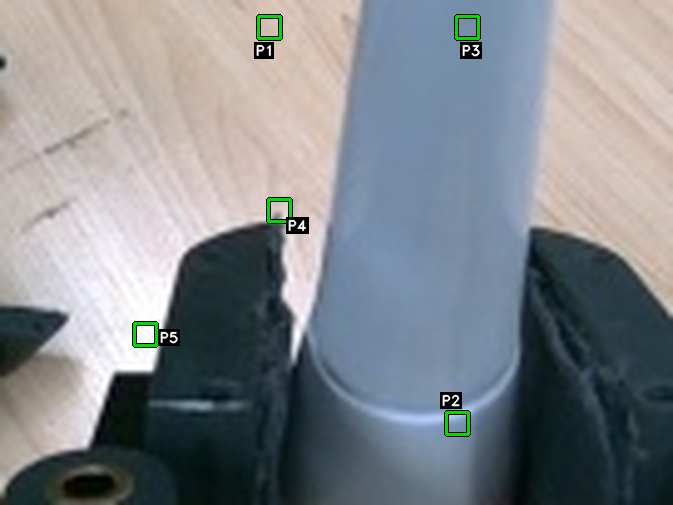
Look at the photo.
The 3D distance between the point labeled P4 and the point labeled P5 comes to two inches.
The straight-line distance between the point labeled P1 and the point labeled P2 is eleven inches.
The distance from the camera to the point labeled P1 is fourteen inches.
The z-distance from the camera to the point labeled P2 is three inches.
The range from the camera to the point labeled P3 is three inches.
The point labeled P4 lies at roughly thirteen inches from the camera.
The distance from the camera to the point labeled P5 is twelve inches.
